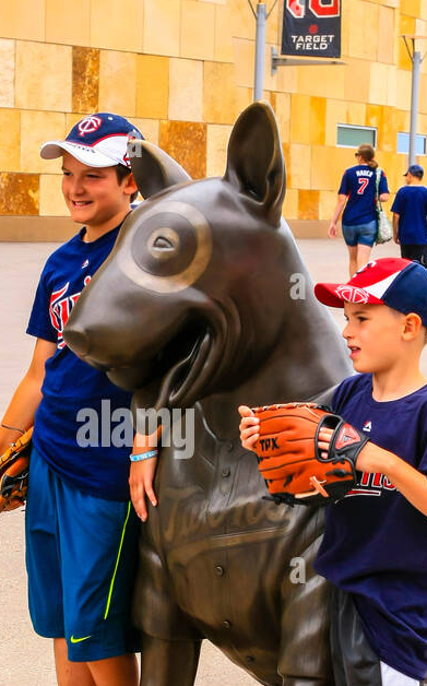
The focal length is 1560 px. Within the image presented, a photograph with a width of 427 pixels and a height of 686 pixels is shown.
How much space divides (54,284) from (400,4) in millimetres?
34739

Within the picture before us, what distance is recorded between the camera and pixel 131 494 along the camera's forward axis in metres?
3.56

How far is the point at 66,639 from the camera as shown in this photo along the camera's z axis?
3806 millimetres

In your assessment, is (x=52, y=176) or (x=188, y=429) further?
(x=52, y=176)

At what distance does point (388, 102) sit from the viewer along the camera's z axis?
1444 inches

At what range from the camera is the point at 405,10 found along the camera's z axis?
37.7m

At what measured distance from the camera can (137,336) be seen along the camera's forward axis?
3.19 metres

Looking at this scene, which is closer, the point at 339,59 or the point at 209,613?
the point at 209,613

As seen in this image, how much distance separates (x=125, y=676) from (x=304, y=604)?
0.79m

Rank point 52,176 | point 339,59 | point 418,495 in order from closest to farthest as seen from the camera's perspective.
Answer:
1. point 418,495
2. point 52,176
3. point 339,59

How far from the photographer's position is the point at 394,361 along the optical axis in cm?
305

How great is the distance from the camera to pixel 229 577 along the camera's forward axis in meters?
3.39

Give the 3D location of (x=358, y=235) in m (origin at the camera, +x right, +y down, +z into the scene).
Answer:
(1.69, -1.24, 18.41)

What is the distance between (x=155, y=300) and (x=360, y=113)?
32.8m

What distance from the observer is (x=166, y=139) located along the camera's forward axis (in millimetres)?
29298

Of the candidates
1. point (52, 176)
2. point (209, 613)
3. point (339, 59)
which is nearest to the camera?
point (209, 613)

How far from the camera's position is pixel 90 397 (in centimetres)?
368

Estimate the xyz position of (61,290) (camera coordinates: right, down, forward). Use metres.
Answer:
(-0.36, -0.13, 3.70)

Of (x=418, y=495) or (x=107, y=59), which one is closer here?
(x=418, y=495)

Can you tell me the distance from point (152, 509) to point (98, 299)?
22.8 inches

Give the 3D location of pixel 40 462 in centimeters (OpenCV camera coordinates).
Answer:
(-43, 29, 381)

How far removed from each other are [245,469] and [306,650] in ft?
1.39

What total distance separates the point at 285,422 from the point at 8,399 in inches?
281
